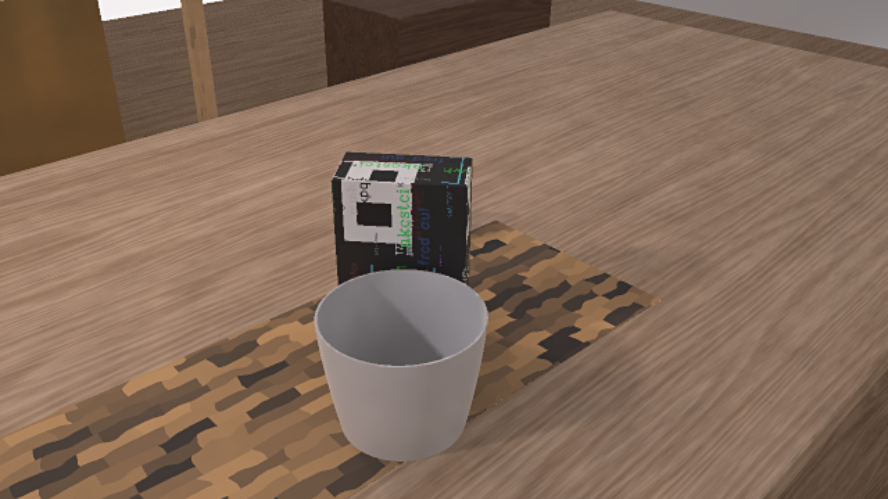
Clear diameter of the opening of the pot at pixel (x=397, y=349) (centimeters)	12.6
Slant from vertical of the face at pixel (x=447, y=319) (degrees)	8
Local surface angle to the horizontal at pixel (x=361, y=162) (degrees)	0
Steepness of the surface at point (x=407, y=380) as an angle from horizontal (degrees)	85
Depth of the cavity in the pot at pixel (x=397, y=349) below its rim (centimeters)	9.6
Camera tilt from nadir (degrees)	60
